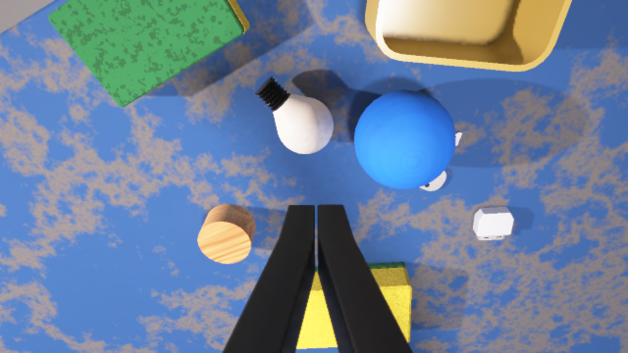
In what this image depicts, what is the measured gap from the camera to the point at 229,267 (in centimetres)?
35.3

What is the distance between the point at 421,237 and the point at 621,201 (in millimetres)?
161

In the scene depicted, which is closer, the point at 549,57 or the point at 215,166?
the point at 549,57

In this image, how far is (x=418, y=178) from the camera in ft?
0.764

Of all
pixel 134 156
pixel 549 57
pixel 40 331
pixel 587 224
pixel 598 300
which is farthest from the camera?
pixel 40 331

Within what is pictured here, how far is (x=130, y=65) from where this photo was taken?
0.783ft

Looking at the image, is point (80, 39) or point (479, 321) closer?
point (80, 39)

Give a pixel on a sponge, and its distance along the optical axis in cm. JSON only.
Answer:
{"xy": [145, 38], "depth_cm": 23.1}

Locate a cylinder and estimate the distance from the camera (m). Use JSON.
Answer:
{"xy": [227, 233], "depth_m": 0.303}

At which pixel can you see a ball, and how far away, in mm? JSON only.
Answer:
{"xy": [404, 139], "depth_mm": 221}

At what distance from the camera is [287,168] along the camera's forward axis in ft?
0.989

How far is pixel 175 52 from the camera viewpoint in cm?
23.4

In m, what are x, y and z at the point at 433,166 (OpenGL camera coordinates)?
(0.071, 0.006, -0.228)

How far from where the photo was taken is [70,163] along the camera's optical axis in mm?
304

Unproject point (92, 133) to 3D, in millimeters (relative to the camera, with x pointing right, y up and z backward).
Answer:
(-169, 33, -291)

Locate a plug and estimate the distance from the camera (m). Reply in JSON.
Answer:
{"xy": [493, 224], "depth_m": 0.309}

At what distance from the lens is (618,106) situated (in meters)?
0.271

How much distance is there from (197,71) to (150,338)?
0.975ft

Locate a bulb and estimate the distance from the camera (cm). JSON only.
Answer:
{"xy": [297, 118], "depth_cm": 24.4}

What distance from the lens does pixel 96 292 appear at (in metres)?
0.373

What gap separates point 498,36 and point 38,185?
368mm

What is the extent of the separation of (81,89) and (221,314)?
241 millimetres
